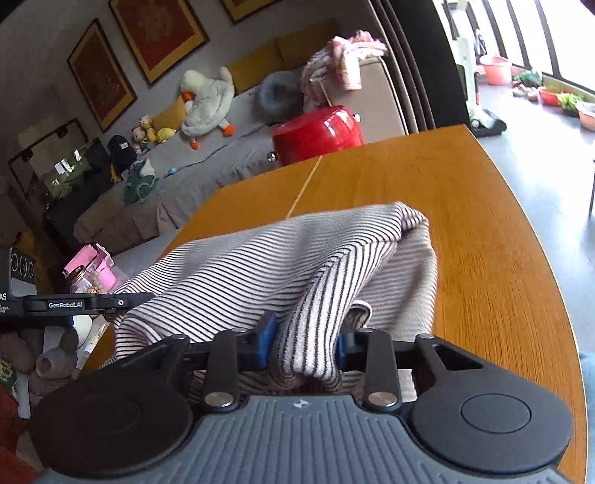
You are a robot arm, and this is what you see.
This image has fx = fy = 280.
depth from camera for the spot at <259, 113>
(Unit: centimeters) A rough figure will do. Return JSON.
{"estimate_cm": 153}

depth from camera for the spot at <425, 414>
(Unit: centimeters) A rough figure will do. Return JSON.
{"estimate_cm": 5}

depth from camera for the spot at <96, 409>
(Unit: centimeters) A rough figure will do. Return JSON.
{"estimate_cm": 4}

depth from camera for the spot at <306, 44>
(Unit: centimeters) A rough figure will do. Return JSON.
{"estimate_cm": 134}

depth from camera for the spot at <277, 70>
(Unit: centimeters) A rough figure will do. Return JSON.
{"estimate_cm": 147}

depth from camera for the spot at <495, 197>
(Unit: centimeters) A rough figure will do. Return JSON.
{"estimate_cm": 22}

